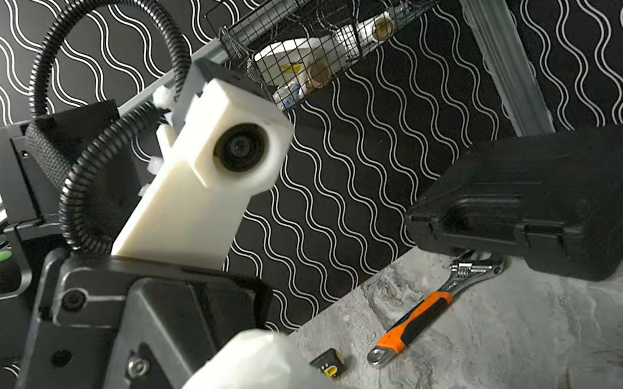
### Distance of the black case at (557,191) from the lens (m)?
roughly 0.444 m

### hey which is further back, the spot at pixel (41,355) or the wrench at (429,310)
the wrench at (429,310)

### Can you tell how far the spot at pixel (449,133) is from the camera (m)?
roughly 0.669 m

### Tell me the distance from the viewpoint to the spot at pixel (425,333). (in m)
roughly 0.459 m

